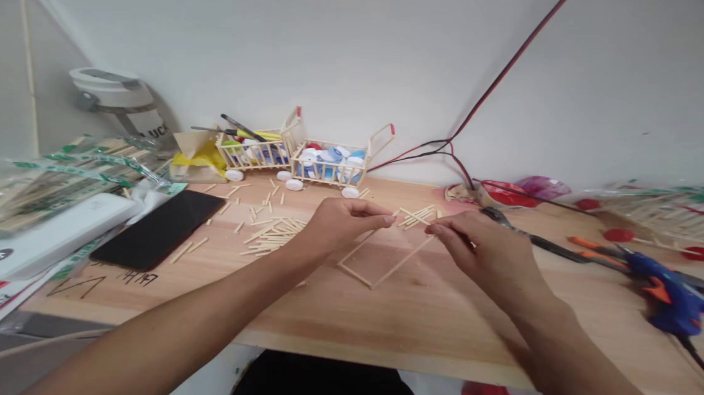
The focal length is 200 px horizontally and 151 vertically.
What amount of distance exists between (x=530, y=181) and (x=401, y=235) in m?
0.320

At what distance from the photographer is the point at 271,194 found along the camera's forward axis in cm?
35.5

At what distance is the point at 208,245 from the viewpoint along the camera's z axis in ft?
0.833

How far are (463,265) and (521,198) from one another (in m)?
0.313

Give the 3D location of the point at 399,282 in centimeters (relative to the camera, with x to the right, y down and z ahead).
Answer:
(6.2, 15.0, 26.7)

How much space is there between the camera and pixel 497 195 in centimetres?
45.8

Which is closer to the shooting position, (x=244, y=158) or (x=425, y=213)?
(x=244, y=158)

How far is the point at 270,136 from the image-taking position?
1.090 feet

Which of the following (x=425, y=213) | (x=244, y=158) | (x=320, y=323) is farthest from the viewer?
(x=425, y=213)

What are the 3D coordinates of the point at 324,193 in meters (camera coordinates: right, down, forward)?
(-0.055, -0.010, 0.383)

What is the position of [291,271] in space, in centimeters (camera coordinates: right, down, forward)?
(-5.6, 9.0, 17.3)

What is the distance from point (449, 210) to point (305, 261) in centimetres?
33.2

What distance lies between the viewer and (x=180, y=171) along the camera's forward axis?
32.2cm

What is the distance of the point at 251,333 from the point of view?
18.9cm

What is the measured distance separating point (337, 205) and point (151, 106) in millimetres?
417

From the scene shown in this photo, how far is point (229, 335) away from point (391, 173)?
416 millimetres

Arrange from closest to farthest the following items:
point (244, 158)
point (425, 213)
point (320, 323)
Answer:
point (320, 323)
point (244, 158)
point (425, 213)

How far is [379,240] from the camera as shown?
0.315 m

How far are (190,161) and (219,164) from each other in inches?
1.91

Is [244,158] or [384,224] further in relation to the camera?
[244,158]

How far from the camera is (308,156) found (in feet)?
1.131

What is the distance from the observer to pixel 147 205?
0.265 m

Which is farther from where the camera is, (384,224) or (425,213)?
(425,213)
